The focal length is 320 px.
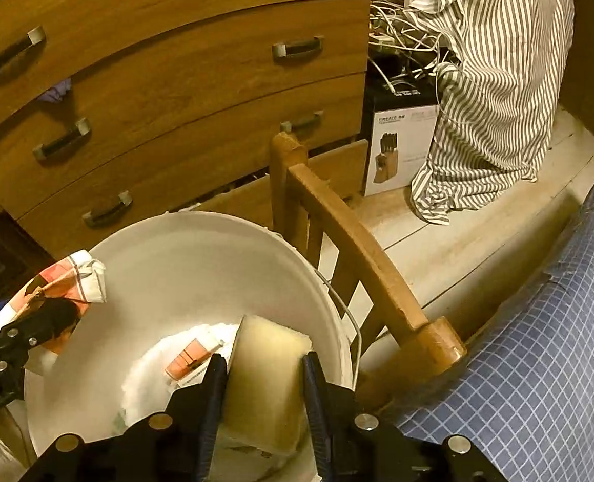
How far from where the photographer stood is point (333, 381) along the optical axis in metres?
0.167

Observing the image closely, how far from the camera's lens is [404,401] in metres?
0.203

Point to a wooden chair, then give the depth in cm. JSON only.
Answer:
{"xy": [357, 261], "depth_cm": 23.0}

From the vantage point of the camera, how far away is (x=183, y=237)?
0.786 feet

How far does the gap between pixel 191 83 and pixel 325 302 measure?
417 millimetres

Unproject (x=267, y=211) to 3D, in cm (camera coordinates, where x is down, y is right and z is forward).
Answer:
(-6.9, -6.8, 73.9)

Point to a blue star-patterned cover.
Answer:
(547,343)

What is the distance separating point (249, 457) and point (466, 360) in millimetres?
238

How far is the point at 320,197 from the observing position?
0.839 ft

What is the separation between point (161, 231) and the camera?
23.2 cm

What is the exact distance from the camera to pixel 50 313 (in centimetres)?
13.1

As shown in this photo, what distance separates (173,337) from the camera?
0.313 m

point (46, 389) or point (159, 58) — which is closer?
point (46, 389)

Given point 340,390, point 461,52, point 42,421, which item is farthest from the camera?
point 461,52

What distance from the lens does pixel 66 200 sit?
438 mm

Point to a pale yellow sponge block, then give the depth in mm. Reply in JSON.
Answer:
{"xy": [265, 384], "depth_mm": 102}

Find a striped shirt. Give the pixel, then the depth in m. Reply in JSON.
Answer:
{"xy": [491, 61], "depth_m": 0.663}

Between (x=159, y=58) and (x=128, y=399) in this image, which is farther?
(x=159, y=58)

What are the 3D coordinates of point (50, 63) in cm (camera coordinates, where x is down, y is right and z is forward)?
(-25.3, -30.8, 26.9)

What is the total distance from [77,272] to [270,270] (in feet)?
0.449

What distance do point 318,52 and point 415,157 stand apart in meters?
0.449
